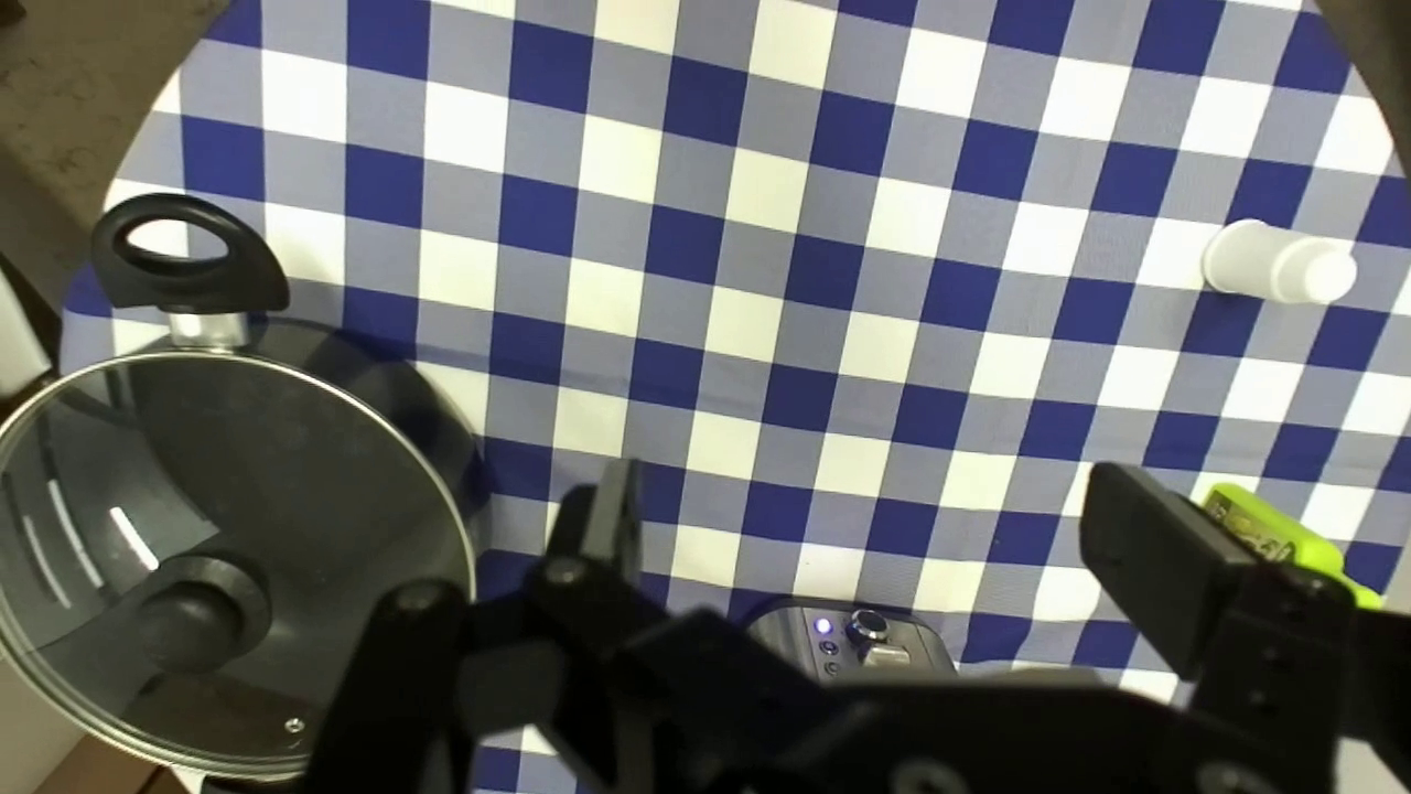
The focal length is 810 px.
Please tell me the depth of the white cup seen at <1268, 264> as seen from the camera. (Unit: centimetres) Roughly 45.6 cm.
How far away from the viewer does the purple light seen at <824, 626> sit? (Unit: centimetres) Roughly 52.3 cm.
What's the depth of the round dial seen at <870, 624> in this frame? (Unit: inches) Roughly 20.3 in.
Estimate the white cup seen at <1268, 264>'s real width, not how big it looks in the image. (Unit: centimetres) Roughly 4.0 cm.
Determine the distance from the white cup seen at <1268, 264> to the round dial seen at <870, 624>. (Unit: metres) Roughly 0.311 m.
